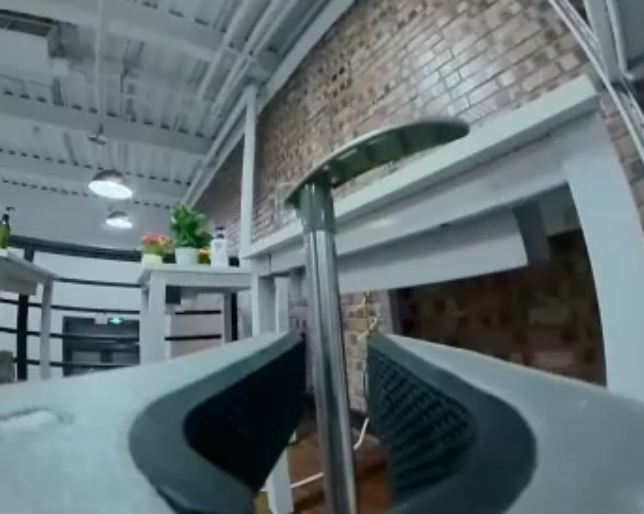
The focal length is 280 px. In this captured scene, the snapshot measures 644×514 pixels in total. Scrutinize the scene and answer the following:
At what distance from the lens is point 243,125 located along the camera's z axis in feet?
9.15

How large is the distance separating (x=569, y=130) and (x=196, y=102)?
3800mm

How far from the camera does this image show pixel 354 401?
1285mm

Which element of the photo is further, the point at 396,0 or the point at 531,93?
the point at 396,0

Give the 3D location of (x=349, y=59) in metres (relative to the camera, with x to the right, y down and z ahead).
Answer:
(0.154, -1.125, 1.361)

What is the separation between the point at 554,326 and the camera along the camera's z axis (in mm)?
635

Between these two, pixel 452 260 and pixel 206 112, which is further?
pixel 206 112

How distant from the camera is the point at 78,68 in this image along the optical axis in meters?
1.90

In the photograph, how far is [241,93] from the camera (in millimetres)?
2630

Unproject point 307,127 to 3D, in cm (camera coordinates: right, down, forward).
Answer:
(-9.7, -83.5, 169.8)

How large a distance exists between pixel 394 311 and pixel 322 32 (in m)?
1.88

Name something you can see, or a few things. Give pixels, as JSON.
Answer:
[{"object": "pole", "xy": [317, 275]}]

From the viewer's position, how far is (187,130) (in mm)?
3614

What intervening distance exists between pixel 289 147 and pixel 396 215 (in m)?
1.72

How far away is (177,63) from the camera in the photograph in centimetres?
233.0

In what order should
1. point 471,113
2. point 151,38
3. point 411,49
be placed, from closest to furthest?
point 471,113 → point 411,49 → point 151,38

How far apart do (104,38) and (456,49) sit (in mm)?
3119

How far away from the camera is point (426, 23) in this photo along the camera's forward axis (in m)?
0.92
